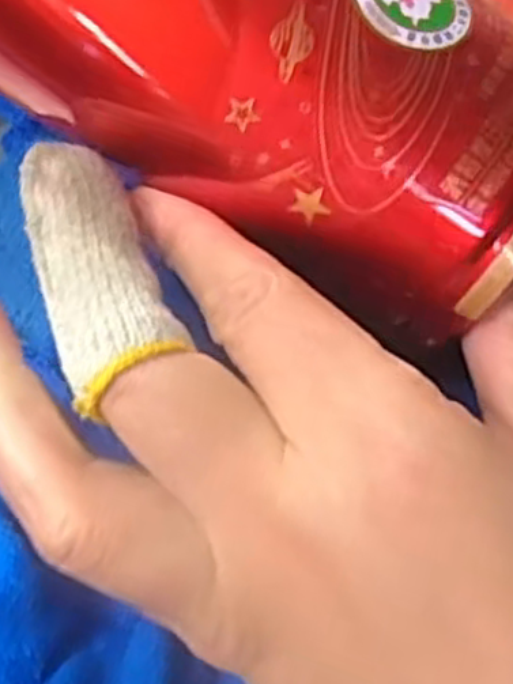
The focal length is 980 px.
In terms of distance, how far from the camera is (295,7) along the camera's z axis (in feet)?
0.595

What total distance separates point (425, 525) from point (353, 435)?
18mm

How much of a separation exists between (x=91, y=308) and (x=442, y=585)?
0.075 meters

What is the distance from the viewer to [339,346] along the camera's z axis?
17.6 cm

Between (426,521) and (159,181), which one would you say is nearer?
(426,521)

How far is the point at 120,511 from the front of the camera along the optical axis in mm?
172

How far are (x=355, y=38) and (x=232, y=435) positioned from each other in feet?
0.258

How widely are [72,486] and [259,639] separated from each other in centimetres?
4.4

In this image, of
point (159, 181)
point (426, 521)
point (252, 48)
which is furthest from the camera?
point (159, 181)

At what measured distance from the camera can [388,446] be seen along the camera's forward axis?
166mm

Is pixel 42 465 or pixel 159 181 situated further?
pixel 159 181

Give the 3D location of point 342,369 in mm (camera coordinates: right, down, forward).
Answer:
(15, 4, 173)

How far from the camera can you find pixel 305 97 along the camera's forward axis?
7.30 inches

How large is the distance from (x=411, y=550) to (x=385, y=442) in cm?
1.7

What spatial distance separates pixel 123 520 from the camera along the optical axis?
0.563ft

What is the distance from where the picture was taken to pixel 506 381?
7.98 inches

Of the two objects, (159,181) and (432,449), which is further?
(159,181)

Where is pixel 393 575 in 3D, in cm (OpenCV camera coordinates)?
(2.2, 3.8, 16.6)

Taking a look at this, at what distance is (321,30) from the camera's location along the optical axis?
0.183 m

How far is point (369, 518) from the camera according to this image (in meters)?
0.164

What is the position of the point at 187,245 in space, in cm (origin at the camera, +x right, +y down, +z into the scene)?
(-1.4, -2.0, 19.7)

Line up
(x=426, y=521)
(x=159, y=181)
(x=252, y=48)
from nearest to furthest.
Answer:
(x=426, y=521), (x=252, y=48), (x=159, y=181)

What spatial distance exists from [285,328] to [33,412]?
0.048 metres
